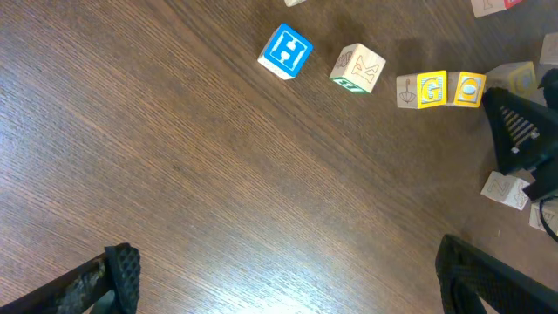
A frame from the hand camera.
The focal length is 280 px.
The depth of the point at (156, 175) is 24.3 cm.
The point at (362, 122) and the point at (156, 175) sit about 19.6 cm from each other.
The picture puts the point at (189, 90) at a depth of 23.4 cm.
